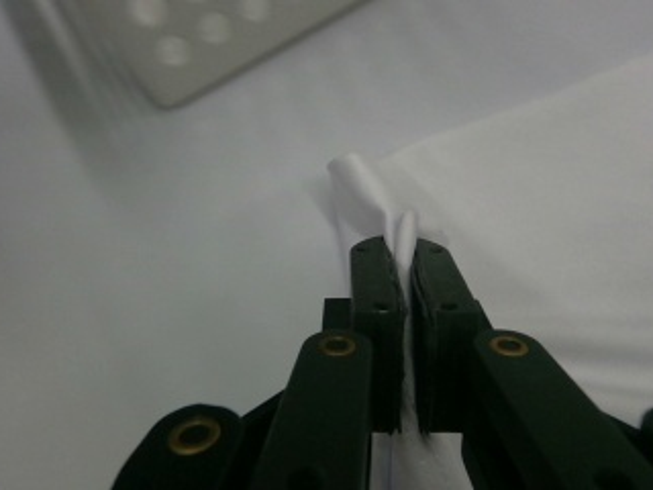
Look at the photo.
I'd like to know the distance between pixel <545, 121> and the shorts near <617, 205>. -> Going straight from pixel <545, 121> to the shorts near <617, 205> covers 0.034 metres.
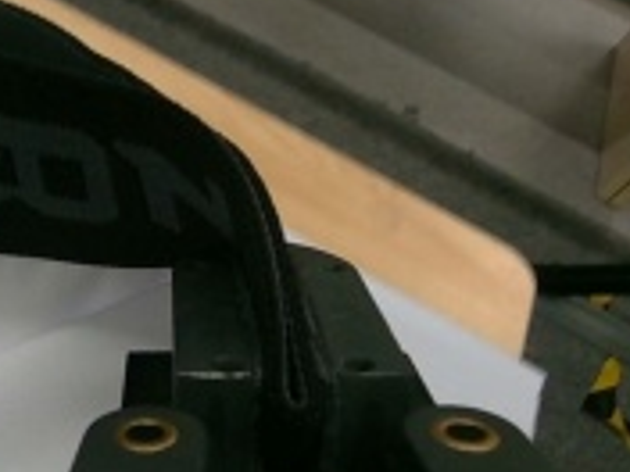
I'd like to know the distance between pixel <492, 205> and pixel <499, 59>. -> Going straight from pixel <492, 205> to pixel <499, 59> covers 0.439 metres.
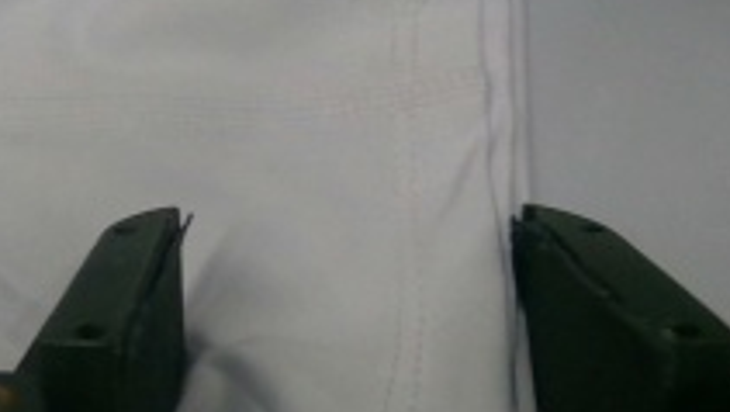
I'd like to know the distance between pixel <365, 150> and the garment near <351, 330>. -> Going straight from pixel <365, 150> to the garment near <351, 330> covers 0.032 metres.
